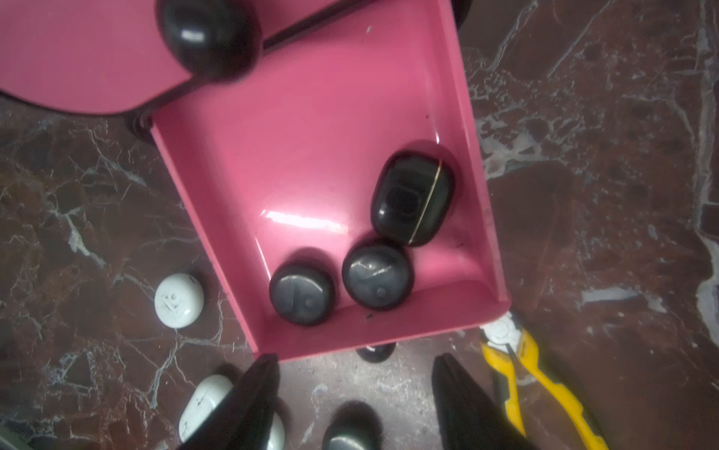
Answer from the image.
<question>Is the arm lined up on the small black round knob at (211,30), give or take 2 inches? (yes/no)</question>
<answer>No.</answer>
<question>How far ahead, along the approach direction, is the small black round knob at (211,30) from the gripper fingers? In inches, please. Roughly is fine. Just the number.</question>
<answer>1</answer>
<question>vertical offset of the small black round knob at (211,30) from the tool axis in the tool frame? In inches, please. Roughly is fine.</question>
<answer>4 up</answer>
